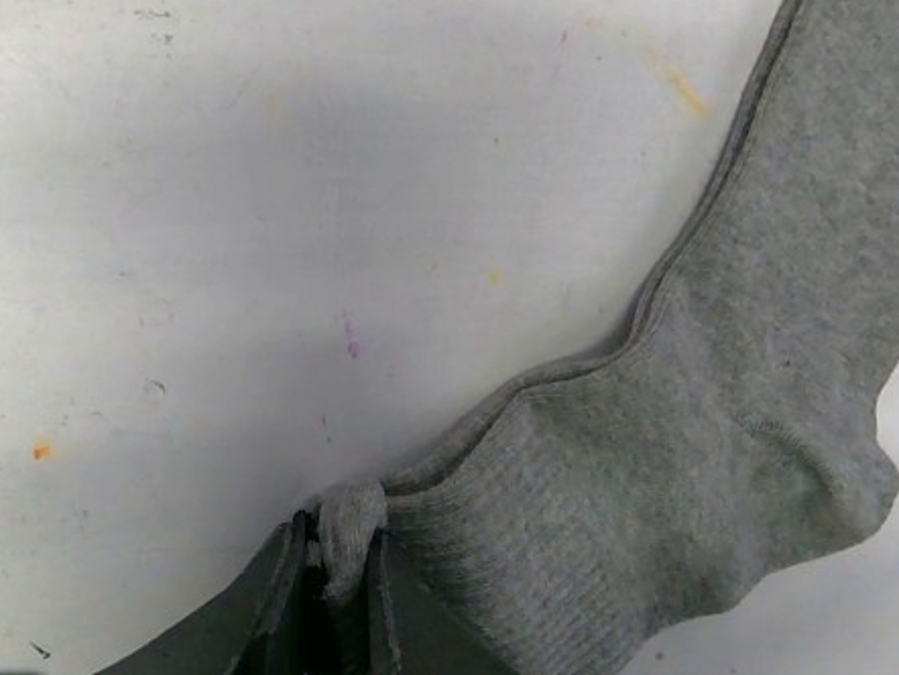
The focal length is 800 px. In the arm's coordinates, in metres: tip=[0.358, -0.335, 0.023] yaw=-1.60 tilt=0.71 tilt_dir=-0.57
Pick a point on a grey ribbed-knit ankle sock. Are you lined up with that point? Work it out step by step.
Grey ribbed-knit ankle sock: pixel (623, 491)
Spot straight below the gripper: (338, 541)
Error right in the picture ≈ 0.070 m
Error up in the picture ≈ 0.000 m
Picture right, in the arm's axes = (cos(yaw), sin(yaw)) = (cos(-1.60), sin(-1.60)) = (-0.029, -1.000)
Picture up, in the arm's axes = (-sin(yaw), cos(yaw)) = (1.000, -0.029)
Move = error right · picture right + error up · picture up = 0.070 · (-0.029, -1.000) + 0.000 · (1.000, -0.029) = (-0.002, -0.070) m
New position = tip + move = (0.358, -0.335) + (-0.002, -0.070) = (0.356, -0.405) m
Distance to move = √((-0.002)² + (-0.070)²) = 0.070 m
Lined up (within 0.02 m)? 0.070 ≥ 0.02, so no
